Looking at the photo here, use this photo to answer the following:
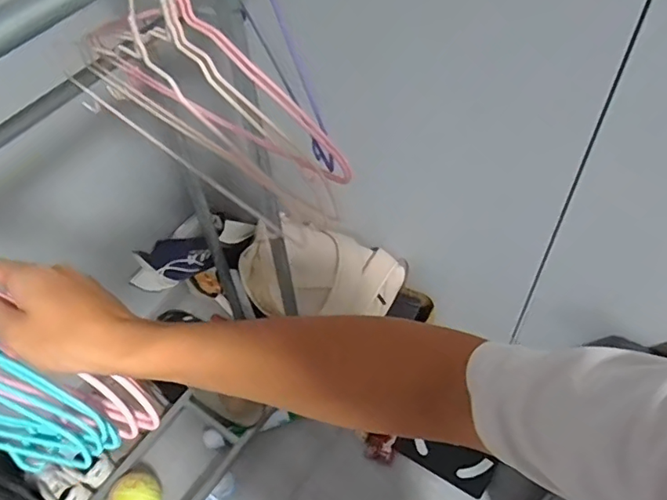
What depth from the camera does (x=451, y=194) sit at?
1202 millimetres

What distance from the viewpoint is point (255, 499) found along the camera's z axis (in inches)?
60.50

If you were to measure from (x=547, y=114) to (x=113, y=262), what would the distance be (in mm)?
1349

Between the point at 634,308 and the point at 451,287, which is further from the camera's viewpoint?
the point at 451,287

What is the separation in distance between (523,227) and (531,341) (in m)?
0.393

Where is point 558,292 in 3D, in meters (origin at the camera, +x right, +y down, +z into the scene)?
(0.532, 0.106, 1.293)

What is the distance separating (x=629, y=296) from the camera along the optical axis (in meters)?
1.191

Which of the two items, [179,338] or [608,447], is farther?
[179,338]

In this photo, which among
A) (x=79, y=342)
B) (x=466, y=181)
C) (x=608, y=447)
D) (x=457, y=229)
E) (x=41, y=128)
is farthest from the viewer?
(x=41, y=128)

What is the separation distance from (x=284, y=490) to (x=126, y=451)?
510 mm

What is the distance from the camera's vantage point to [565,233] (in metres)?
1.155

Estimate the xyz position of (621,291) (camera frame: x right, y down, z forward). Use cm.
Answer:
(62.5, 9.4, 119.2)

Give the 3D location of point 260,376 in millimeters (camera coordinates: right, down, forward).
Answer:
(-51, 88, 357)

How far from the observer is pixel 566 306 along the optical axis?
4.280ft

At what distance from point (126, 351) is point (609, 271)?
1099 mm

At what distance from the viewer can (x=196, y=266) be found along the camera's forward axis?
145.0cm

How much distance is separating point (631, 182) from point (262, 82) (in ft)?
2.397

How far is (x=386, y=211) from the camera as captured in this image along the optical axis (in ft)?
4.372

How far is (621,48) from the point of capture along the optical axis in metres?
0.717

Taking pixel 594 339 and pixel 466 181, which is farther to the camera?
pixel 594 339

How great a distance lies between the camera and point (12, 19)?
16.75 inches

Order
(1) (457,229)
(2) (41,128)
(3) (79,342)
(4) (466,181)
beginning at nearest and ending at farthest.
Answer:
(3) (79,342), (4) (466,181), (1) (457,229), (2) (41,128)

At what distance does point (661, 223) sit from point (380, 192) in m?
0.569
